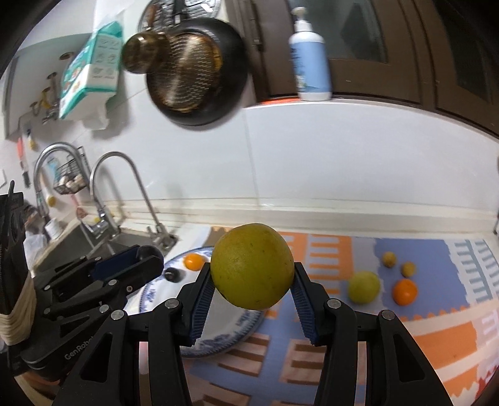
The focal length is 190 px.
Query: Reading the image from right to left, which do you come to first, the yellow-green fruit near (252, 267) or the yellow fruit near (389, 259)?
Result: The yellow fruit
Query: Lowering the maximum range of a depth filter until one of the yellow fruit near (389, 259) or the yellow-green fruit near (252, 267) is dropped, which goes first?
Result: The yellow fruit
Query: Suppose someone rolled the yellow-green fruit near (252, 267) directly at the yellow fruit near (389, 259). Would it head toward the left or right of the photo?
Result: Right
